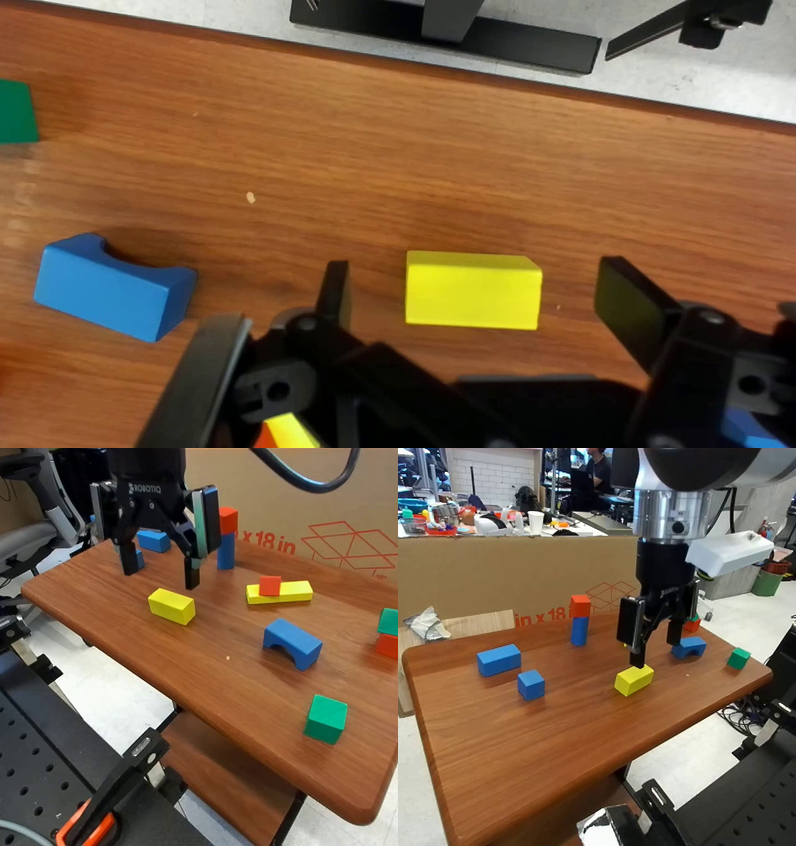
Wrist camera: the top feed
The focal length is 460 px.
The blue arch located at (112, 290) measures 0.034 m across.
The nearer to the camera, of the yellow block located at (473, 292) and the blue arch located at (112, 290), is the yellow block.
